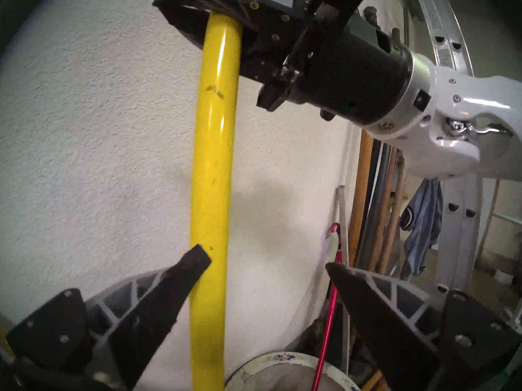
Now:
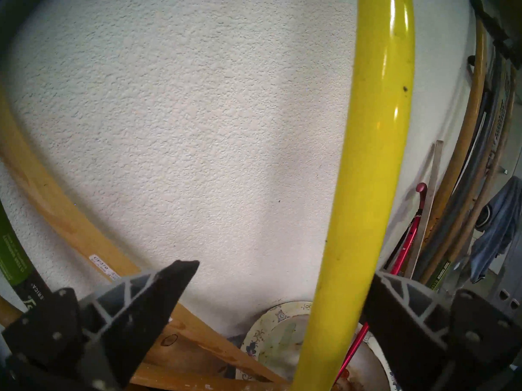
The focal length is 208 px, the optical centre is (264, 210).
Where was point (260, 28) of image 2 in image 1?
[155, 185]
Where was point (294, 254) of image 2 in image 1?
[240, 324]
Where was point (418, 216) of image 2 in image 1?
[339, 250]
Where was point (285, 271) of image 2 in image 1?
[237, 340]
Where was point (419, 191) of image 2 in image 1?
[335, 230]
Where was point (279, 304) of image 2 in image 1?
[242, 366]
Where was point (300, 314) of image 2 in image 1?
[264, 368]
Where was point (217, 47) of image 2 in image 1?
[123, 215]
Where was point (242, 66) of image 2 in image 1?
[148, 220]
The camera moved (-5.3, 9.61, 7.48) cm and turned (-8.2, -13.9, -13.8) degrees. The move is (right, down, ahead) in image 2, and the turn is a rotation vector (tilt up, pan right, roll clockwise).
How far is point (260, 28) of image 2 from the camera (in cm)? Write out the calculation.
In image 1: (155, 185)
Lens distortion: too large to triangulate
Depth by eye: about 19.0 cm
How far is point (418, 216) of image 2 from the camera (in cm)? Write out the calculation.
In image 1: (339, 250)
Lens distortion: too large to triangulate
Depth by eye: about 53.7 cm
